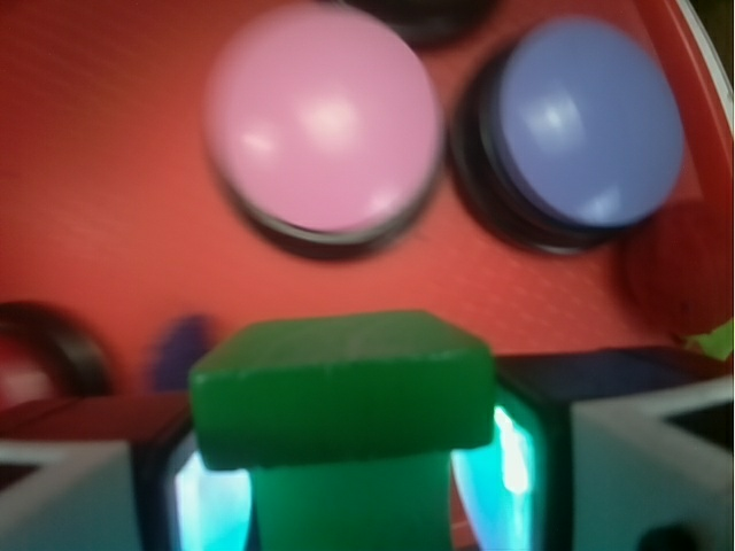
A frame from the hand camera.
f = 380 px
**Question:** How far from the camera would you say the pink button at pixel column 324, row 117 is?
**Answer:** ~11.5 cm

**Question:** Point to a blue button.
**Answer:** column 588, row 124

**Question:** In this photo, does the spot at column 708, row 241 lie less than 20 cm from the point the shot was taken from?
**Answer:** yes

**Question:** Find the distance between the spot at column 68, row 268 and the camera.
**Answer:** ~15.0 cm

